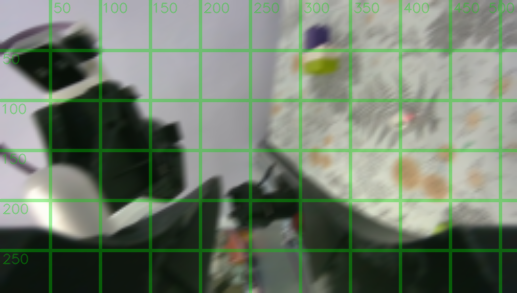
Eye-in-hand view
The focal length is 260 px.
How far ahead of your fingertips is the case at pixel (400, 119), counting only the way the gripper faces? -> The gripper's remaining advance to be level with the case at pixel (400, 119) is 14.9cm.
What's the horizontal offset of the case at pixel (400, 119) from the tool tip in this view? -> Centering the tool tip on the case at pixel (400, 119) calls for a sideways translation of 16.9cm to the right.
